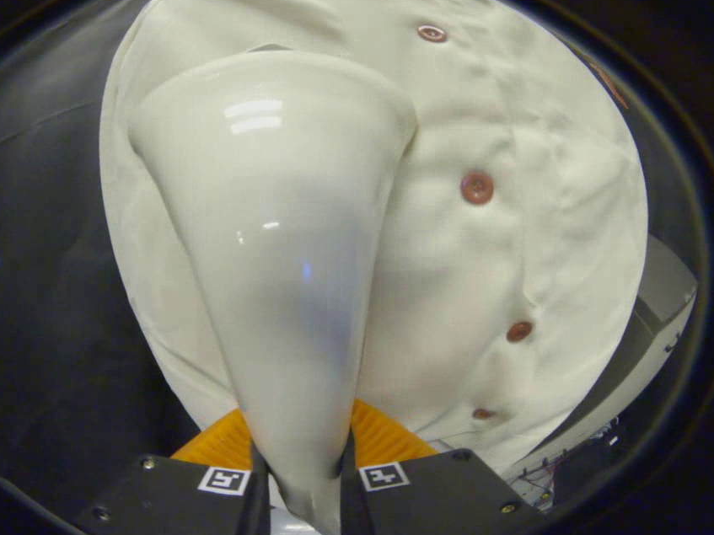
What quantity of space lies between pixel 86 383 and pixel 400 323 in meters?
0.36

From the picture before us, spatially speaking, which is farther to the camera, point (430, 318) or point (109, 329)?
point (109, 329)

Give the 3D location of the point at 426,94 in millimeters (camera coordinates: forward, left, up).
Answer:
(100, -36, 91)

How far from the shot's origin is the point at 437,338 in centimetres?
14.7

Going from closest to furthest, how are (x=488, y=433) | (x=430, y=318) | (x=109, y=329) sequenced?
(x=430, y=318), (x=488, y=433), (x=109, y=329)

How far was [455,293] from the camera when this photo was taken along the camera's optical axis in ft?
0.45

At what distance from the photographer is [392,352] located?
151 millimetres

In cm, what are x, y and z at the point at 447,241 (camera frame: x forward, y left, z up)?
(12.8, -4.4, 1.5)

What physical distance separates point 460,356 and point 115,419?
402mm

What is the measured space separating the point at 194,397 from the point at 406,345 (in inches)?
6.78

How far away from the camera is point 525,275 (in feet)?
0.44

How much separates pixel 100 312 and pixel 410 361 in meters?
0.32

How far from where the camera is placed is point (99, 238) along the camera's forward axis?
0.21m

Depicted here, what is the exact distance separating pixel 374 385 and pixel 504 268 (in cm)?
11.0

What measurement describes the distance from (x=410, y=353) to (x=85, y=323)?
1.103 ft

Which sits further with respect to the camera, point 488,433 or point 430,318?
point 488,433

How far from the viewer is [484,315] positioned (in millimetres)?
141

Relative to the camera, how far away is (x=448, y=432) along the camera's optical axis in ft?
0.57

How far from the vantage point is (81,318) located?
18.7 centimetres

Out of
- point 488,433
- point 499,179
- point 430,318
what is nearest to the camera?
point 499,179

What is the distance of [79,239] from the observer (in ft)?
0.61

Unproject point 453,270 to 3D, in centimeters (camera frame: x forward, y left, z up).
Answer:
(13.3, -4.8, -0.1)

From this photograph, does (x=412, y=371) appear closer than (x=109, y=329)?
Yes
